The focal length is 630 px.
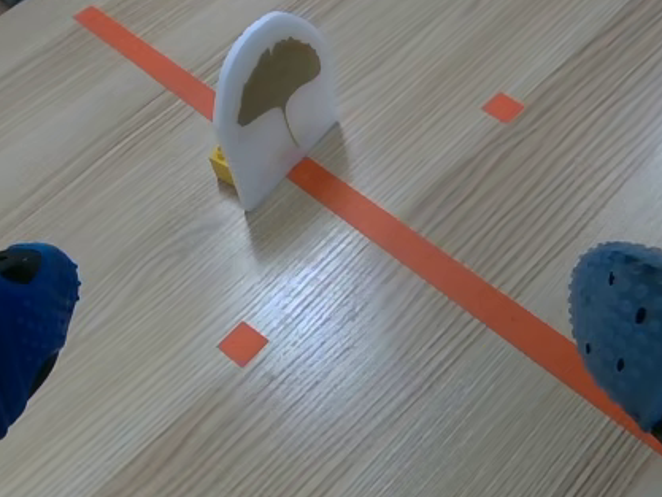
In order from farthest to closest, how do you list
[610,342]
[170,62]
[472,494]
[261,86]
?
1. [170,62]
2. [261,86]
3. [472,494]
4. [610,342]

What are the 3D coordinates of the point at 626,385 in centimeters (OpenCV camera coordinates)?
(4.5, 2.1, 9.9)

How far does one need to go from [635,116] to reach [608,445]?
0.611 feet

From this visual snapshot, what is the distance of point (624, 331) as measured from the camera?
3.89 inches

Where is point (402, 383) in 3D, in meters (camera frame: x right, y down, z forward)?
(0.034, 0.065, 0.304)

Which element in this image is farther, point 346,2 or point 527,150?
point 346,2

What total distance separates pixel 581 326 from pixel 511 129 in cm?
27.8

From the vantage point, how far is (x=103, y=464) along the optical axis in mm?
298

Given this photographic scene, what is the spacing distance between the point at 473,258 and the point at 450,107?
103 mm

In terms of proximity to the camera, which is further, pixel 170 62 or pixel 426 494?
pixel 170 62

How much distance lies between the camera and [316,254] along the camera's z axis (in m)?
0.34

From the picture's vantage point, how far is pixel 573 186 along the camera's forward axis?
0.35 metres

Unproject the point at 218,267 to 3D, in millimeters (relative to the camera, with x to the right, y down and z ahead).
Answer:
(-63, 11, 345)

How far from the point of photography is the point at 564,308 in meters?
0.31

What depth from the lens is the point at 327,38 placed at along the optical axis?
16.52 inches

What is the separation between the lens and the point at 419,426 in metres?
0.29

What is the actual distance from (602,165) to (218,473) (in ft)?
0.84

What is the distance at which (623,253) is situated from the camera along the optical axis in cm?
10.0

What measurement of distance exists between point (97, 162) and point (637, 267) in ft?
1.18

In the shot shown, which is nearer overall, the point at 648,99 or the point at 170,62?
the point at 648,99

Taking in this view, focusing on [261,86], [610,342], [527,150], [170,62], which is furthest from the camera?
[170,62]

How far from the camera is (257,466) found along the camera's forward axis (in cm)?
29.1

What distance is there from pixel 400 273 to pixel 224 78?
0.13 metres
